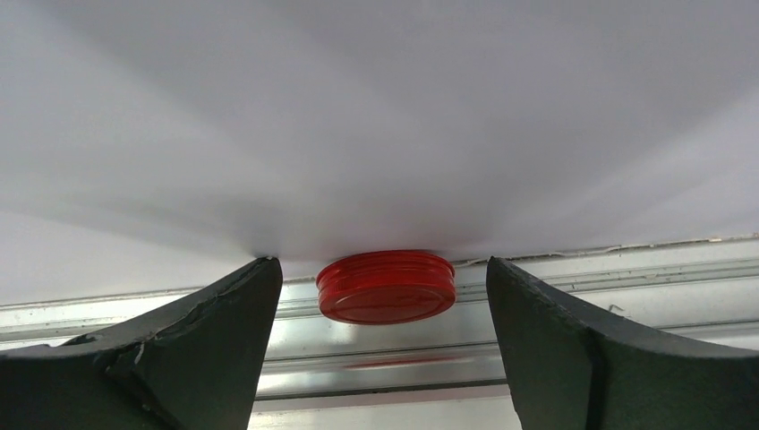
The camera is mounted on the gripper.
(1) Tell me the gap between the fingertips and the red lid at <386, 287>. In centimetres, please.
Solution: 0.9 centimetres
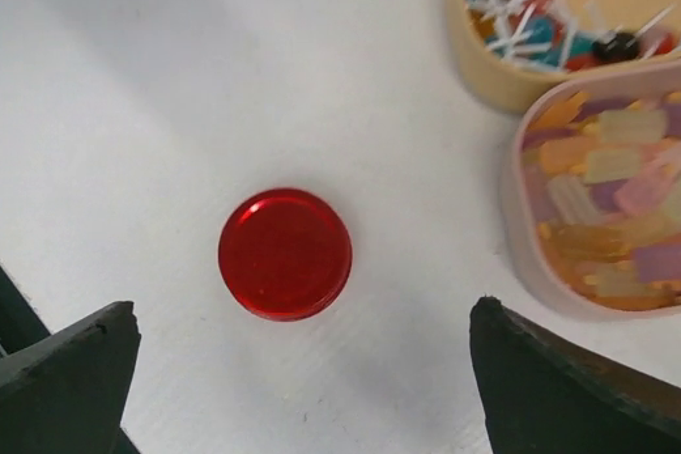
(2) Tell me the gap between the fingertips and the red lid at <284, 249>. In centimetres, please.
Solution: 11.9 centimetres
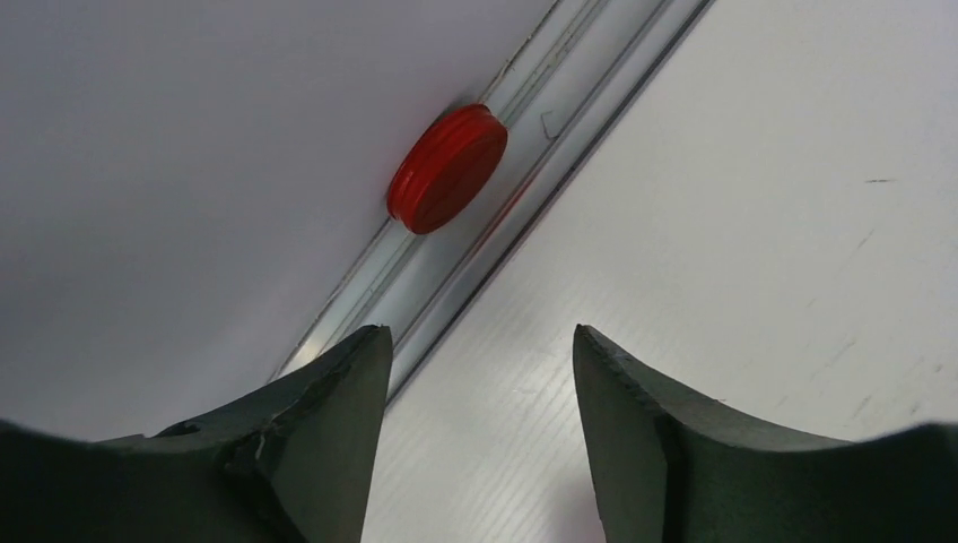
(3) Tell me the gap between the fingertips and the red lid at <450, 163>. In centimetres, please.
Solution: 7.7 centimetres
